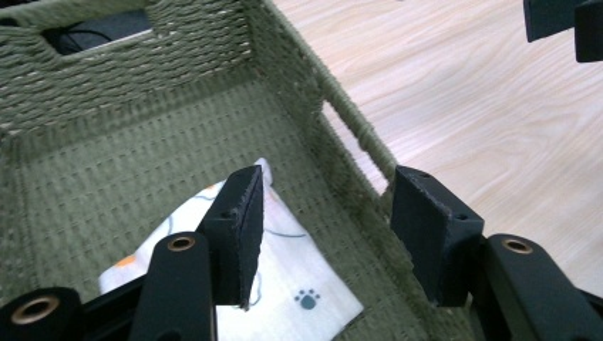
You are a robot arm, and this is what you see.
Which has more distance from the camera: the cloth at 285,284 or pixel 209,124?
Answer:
pixel 209,124
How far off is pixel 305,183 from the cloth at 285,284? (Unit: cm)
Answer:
9.4 cm
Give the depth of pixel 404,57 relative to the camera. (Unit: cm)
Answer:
37.5 cm
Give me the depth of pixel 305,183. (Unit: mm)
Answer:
289 mm
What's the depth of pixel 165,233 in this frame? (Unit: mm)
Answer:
229 mm
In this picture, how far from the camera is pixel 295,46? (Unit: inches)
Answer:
8.7 in
